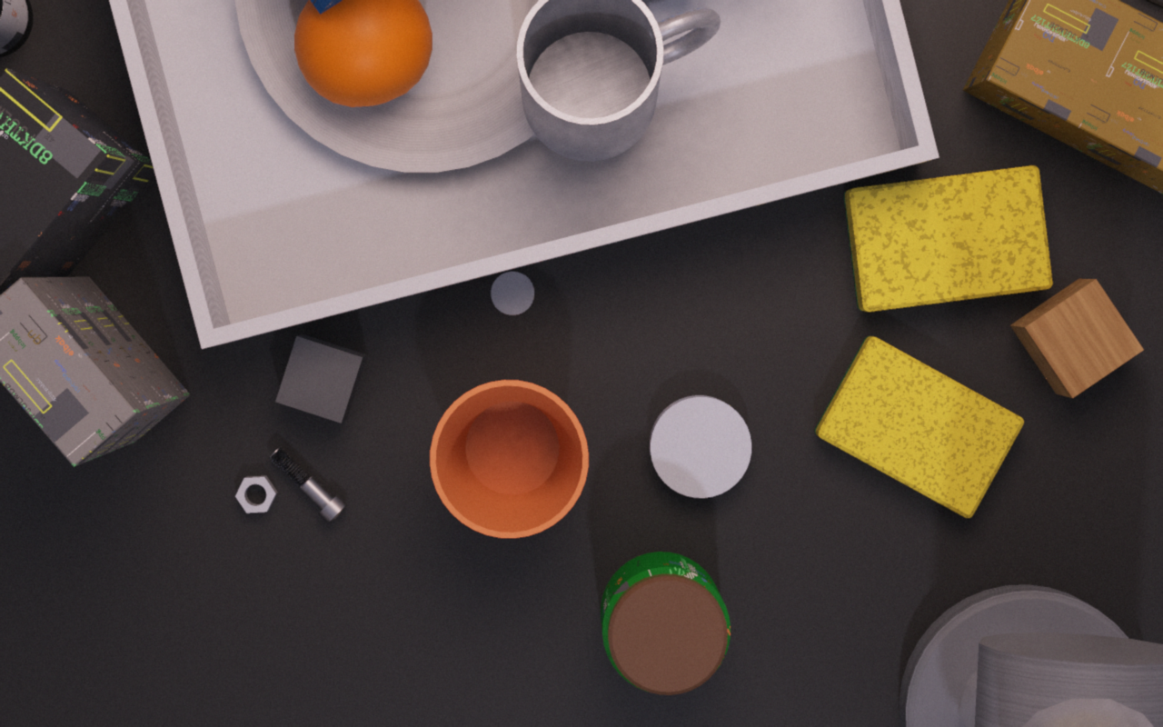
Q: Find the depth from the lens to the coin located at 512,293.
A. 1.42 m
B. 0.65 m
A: A
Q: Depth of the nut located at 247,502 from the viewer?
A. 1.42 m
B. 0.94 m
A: A
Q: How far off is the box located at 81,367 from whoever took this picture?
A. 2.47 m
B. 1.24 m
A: B
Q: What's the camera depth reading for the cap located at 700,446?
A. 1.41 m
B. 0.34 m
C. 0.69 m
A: A
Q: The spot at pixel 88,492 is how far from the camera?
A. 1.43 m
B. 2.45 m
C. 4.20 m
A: A
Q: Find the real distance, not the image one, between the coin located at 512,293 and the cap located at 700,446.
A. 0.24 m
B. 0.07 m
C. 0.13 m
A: C
